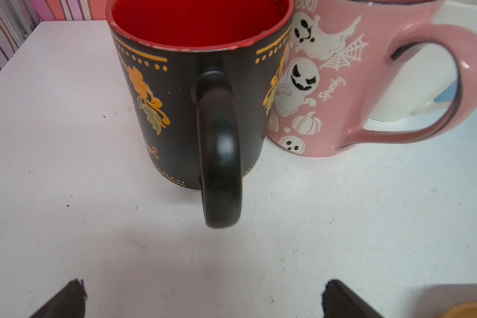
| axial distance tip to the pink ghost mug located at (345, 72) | 0.087 m |
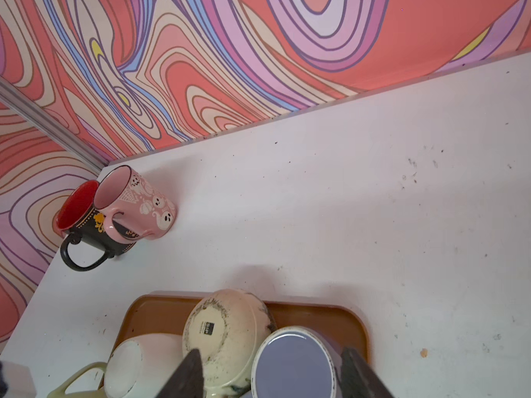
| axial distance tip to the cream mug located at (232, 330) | 0.123 m |
